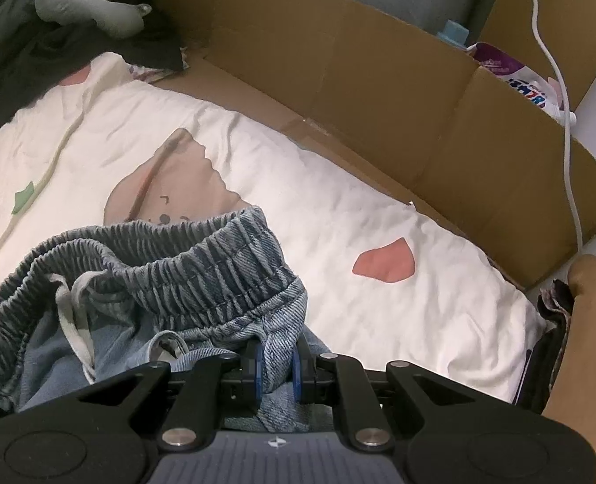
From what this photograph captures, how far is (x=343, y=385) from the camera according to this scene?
7.6 centimetres

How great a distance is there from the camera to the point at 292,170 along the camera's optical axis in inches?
15.92

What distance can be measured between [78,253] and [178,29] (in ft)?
2.214

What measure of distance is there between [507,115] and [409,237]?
192 millimetres

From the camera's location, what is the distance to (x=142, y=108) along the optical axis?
421mm

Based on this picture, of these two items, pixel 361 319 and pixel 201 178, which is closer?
pixel 361 319

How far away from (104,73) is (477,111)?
540mm

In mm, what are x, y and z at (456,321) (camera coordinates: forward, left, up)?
(316, -170, -82)

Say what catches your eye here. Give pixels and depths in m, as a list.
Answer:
- printed bedsheet (326,211): 0.375 m

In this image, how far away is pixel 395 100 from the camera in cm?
40.3

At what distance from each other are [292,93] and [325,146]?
12.1 cm

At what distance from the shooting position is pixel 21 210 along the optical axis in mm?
283

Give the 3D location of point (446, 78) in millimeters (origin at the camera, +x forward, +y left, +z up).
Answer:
(336, -181, 201)

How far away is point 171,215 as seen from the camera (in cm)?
32.2

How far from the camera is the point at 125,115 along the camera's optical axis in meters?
0.406

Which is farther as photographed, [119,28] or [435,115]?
[119,28]

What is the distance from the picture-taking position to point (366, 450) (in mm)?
52
